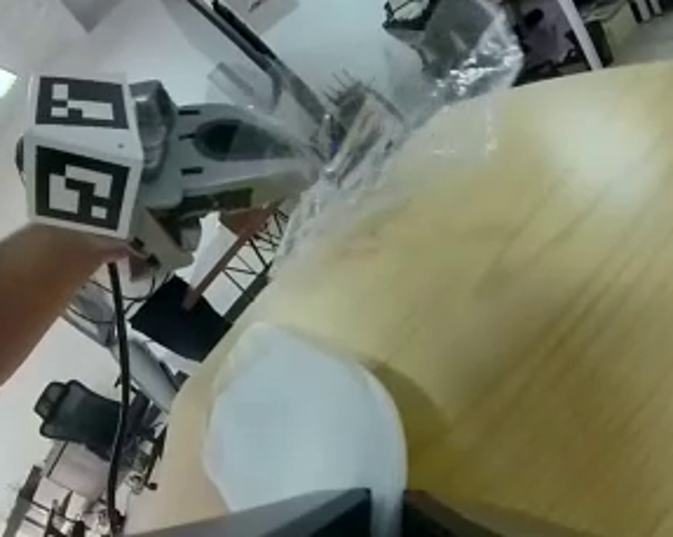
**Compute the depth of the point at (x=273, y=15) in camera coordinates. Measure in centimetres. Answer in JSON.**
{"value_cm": 262.2}

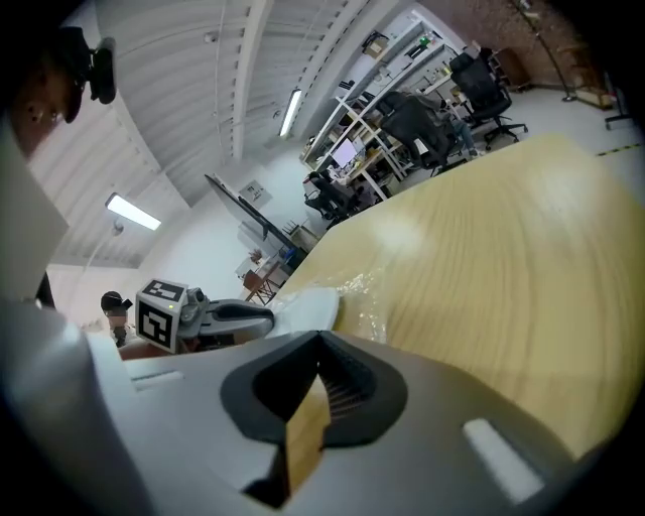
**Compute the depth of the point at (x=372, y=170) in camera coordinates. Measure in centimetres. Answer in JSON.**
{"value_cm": 295.3}

